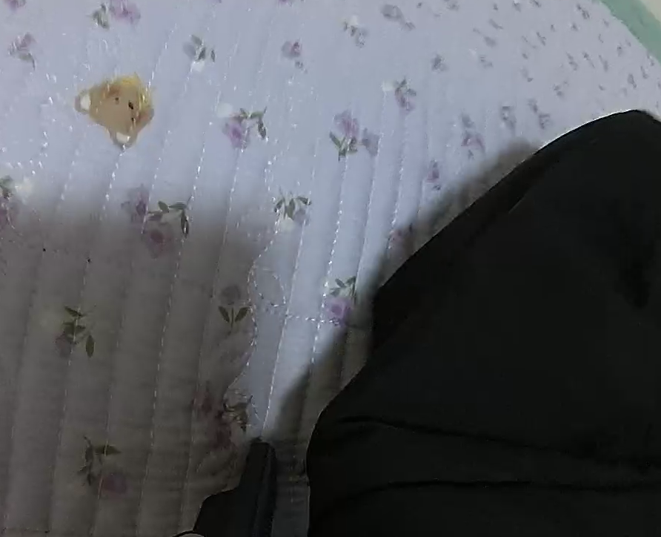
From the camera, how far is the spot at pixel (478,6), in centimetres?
Around 20.3 centimetres.

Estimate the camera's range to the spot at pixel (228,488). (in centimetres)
I'd say 9.5 centimetres.

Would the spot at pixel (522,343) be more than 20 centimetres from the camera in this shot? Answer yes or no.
no

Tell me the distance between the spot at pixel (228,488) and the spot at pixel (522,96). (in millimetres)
It comes to 195 millimetres.

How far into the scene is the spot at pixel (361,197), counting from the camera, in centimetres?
The spot at pixel (361,197) sits about 13.0 centimetres away.

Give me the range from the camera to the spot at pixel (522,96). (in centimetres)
I'd say 18.7 centimetres.

